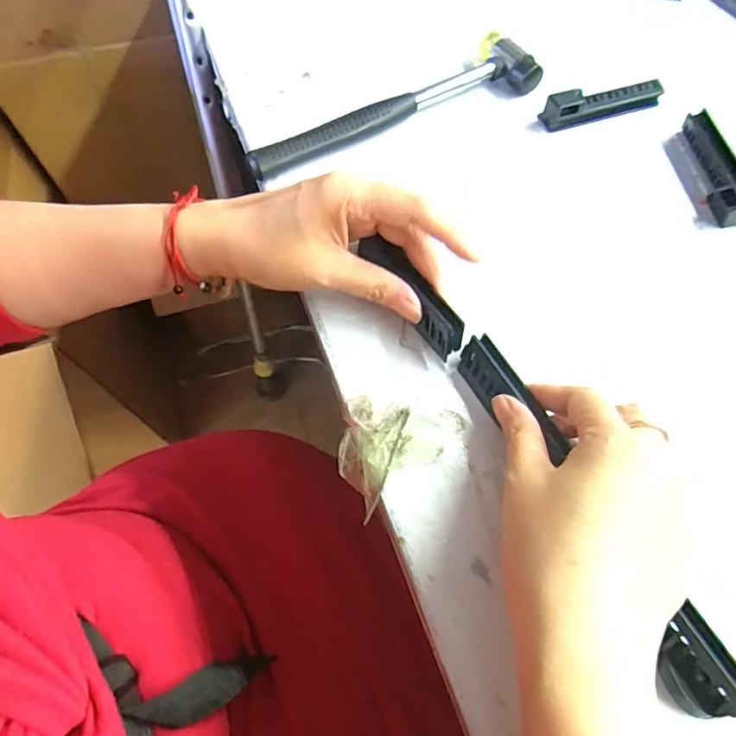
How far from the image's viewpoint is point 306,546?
413mm

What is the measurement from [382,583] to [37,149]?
70.9 cm

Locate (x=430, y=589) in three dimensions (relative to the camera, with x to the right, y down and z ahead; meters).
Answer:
(0.030, 0.105, 0.235)

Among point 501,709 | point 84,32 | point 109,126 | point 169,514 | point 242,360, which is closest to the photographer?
point 501,709

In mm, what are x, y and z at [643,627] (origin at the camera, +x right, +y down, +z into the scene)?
(103, 97, 185)

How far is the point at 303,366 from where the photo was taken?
1.117 metres

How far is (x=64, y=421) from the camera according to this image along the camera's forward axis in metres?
0.853

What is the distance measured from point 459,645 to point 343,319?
0.186 meters

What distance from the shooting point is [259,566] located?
1.312ft

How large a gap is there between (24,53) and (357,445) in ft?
2.067

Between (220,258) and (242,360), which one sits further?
(242,360)

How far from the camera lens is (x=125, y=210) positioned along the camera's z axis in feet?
0.974

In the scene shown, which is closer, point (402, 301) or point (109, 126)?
point (402, 301)

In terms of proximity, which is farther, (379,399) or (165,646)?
(165,646)

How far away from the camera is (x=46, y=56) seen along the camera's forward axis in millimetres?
575

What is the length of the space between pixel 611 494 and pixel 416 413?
11.1 centimetres

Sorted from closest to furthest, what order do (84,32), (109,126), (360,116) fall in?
(360,116)
(84,32)
(109,126)

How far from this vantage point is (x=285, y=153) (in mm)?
357

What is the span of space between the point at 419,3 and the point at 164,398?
3.089 feet

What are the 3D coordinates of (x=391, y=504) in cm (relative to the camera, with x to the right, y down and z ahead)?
(1.2, 7.0, 25.3)

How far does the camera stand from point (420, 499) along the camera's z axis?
0.834 feet

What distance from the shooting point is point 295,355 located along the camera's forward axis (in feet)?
3.907

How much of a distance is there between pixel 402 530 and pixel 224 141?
484mm
